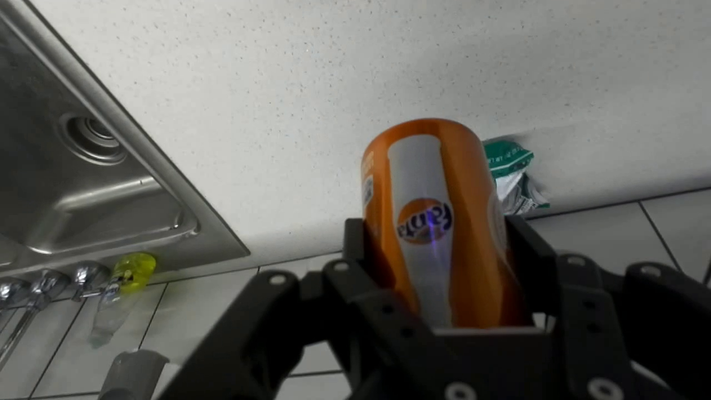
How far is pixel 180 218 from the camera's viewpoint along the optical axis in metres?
0.671

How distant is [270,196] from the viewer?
1.959 ft

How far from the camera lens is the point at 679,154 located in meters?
0.511

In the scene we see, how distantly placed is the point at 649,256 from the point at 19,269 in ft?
3.371

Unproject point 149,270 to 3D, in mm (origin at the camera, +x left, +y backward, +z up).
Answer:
(366, -709, -131)

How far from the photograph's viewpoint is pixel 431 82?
0.451 meters

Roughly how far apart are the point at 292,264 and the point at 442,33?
0.458 meters

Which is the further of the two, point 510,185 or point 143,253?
point 143,253

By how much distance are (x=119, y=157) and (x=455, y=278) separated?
77.5 cm

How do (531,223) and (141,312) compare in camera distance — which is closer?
(531,223)

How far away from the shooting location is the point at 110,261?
731 millimetres

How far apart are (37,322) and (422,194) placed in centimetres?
99.7

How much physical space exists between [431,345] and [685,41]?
0.487 meters

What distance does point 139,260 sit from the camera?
70.5cm

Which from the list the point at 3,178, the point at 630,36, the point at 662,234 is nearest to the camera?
the point at 630,36

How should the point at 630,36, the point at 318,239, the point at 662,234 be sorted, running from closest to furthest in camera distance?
the point at 630,36 < the point at 662,234 < the point at 318,239

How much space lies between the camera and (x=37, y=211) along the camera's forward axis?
764mm

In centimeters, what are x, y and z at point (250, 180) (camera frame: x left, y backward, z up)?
(15.5, -57.6, 2.2)

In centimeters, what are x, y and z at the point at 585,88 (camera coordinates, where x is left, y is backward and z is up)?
(-25.1, -44.9, 11.9)

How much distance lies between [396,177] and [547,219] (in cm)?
52.2

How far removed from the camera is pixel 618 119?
47.7 centimetres

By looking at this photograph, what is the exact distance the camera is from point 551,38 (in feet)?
1.345
